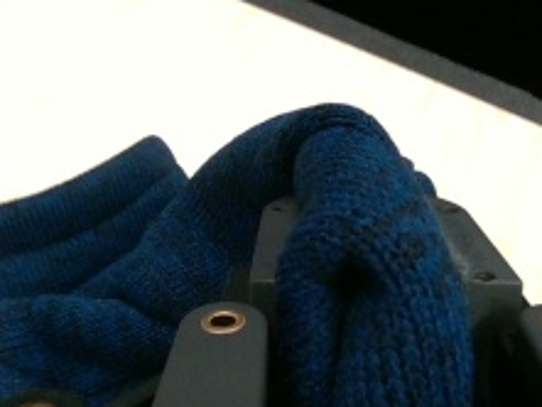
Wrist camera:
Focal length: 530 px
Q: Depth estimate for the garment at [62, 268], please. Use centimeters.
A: around 18.8 centimeters
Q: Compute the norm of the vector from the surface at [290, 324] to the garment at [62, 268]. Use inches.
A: around 5.2 inches
